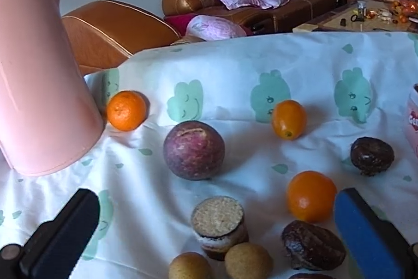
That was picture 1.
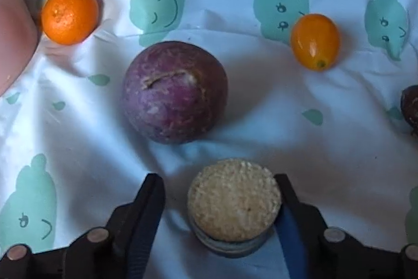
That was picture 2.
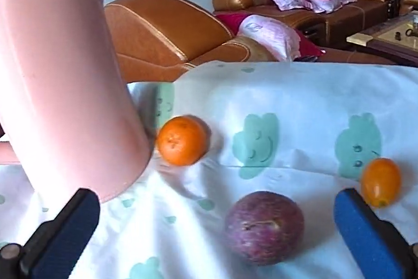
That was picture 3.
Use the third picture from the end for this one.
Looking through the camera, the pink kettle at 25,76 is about 23.9 cm away.
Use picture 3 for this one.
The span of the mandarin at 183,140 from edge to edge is 5.2 cm.
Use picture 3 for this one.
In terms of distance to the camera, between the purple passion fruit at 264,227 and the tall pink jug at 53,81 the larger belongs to the tall pink jug.
